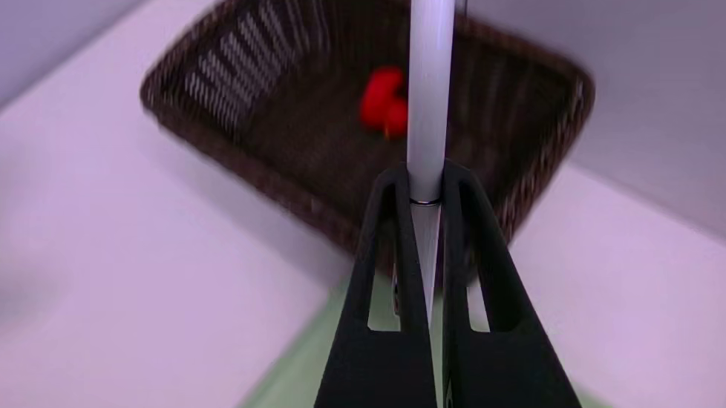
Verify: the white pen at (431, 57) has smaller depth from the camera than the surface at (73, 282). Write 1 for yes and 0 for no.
1
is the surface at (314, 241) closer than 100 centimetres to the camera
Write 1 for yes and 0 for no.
1
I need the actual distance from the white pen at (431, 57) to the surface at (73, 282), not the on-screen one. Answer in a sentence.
A string stretched from the white pen at (431, 57) to the surface at (73, 282) would measure 407 millimetres.
